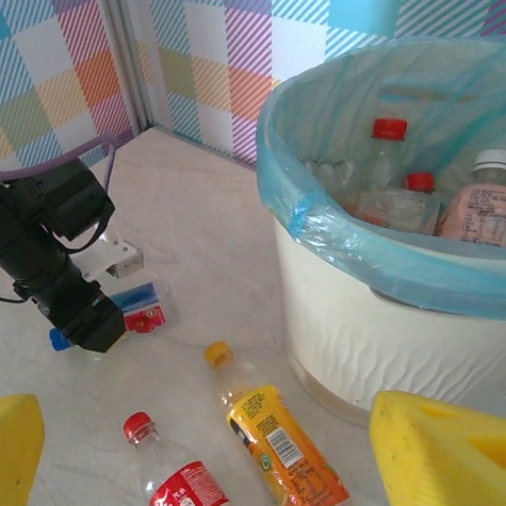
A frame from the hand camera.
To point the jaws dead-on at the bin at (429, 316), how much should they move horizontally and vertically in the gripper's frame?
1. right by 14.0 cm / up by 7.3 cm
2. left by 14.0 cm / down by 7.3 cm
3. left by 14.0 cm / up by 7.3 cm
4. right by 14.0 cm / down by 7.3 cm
4.
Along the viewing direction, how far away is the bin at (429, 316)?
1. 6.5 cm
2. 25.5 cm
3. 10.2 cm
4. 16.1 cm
2.
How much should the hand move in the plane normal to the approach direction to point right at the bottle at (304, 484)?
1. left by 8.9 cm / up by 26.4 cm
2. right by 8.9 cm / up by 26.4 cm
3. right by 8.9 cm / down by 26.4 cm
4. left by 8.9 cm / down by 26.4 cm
3.
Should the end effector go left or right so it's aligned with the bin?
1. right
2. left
1.
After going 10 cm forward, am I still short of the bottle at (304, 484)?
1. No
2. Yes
2.
